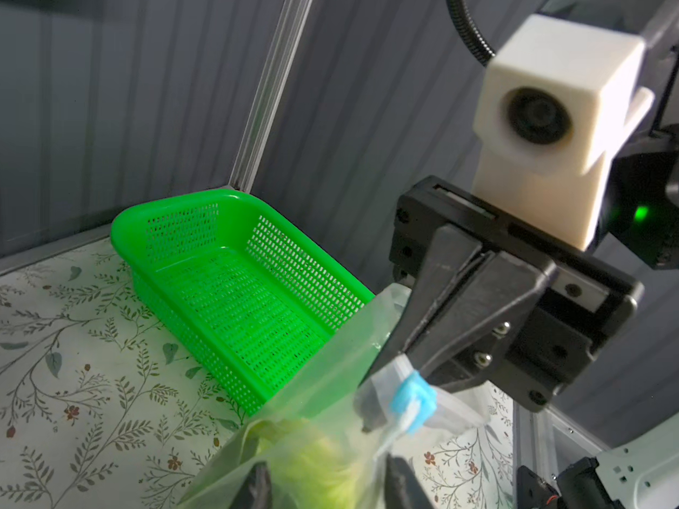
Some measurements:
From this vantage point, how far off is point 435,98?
~65.4cm

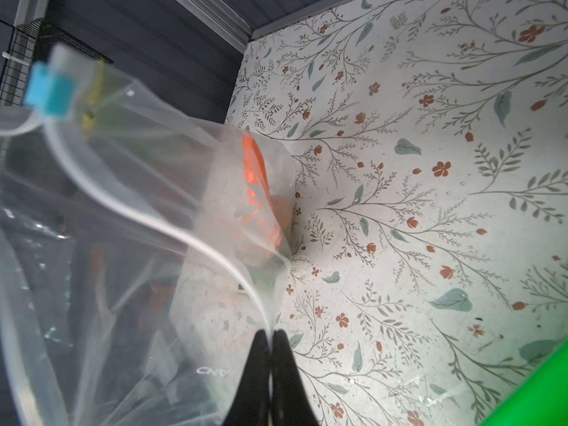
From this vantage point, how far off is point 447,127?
~26.6cm

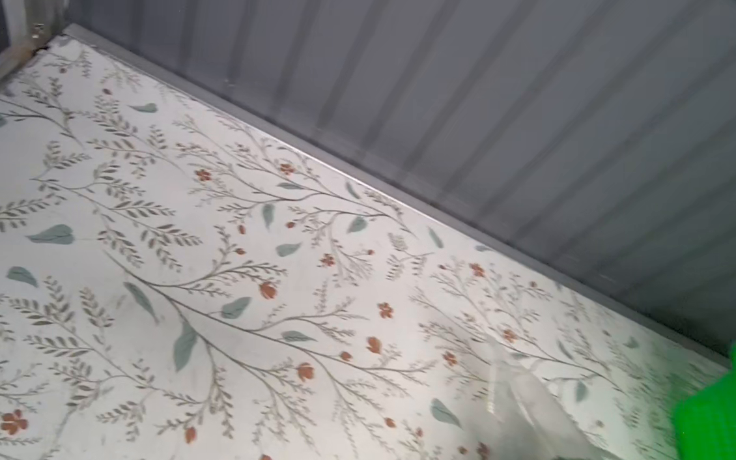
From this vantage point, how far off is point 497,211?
~58.2cm

